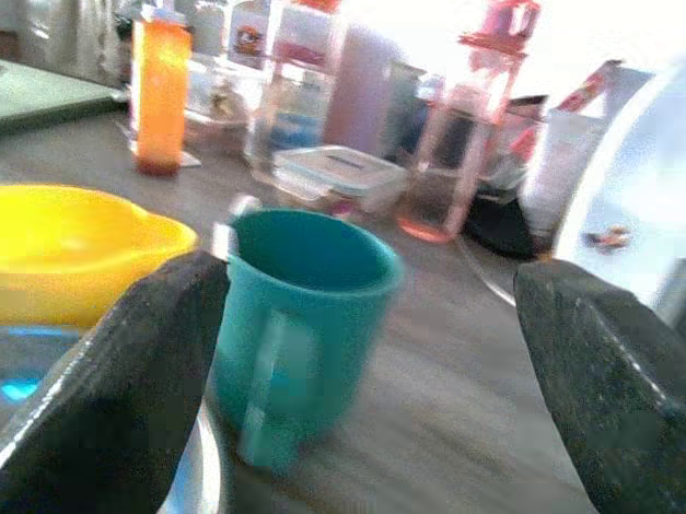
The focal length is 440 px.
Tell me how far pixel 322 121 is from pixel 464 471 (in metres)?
0.436

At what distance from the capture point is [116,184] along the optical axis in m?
0.442

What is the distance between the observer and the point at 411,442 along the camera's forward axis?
23.4cm

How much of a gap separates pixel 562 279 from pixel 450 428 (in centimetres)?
19.2

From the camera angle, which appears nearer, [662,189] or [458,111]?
[662,189]

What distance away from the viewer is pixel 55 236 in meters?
0.273

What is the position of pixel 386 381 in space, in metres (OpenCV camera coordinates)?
(0.027, 0.076, 0.273)

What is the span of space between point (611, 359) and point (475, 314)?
0.322 metres

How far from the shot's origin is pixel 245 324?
16.7 cm

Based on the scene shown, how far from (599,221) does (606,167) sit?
0.179ft

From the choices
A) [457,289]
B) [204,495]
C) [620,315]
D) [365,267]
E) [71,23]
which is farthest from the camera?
[71,23]

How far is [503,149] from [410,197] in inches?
6.02

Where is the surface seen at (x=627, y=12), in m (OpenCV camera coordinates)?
(0.331, -0.285, 0.511)

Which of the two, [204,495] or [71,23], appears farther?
[71,23]

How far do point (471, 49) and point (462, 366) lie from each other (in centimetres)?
32.7

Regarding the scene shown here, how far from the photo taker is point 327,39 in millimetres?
503

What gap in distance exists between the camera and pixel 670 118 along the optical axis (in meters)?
0.387

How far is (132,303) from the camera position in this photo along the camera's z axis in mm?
68

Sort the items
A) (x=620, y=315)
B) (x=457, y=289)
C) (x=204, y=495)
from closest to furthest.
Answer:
(x=620, y=315), (x=204, y=495), (x=457, y=289)

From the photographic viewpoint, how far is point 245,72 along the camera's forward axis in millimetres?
585

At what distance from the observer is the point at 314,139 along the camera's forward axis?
21.96 inches

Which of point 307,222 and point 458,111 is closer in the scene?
point 307,222

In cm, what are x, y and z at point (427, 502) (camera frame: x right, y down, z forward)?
(3.8, 11.2, 20.3)
